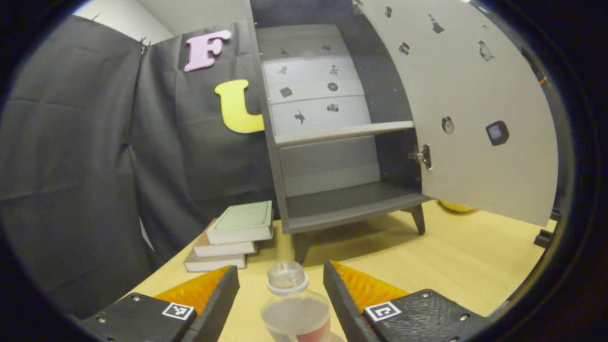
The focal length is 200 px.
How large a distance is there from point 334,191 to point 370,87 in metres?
0.455

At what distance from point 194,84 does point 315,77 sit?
25.52 inches

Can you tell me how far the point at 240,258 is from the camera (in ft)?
1.447

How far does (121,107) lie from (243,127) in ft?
2.376

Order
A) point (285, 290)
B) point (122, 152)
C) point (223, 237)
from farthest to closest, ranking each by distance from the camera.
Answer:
point (122, 152) → point (223, 237) → point (285, 290)

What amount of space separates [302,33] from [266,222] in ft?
2.915

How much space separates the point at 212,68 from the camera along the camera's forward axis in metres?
0.838

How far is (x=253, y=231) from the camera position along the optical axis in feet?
1.530

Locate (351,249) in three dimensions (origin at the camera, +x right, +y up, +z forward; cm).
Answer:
(13.8, -24.7, 49.4)

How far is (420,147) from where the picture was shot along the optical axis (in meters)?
0.435

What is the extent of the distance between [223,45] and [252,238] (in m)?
1.171

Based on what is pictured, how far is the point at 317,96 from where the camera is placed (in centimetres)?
69.8

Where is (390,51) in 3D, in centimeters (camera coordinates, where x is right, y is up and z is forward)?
(26.1, 38.1, 41.6)

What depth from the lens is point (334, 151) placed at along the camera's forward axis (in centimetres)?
69.3

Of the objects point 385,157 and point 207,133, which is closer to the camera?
point 385,157

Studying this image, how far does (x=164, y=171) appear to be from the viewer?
776 millimetres

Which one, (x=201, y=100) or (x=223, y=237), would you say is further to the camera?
(x=201, y=100)

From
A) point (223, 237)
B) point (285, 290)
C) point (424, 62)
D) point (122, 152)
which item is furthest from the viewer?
point (122, 152)

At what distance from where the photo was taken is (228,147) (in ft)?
2.711

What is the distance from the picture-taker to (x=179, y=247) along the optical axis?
790 mm

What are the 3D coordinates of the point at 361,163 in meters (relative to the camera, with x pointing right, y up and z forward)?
(0.216, 0.031, 0.709)

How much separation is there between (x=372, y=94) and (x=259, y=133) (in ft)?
1.720

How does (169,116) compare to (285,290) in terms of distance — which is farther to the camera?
(169,116)
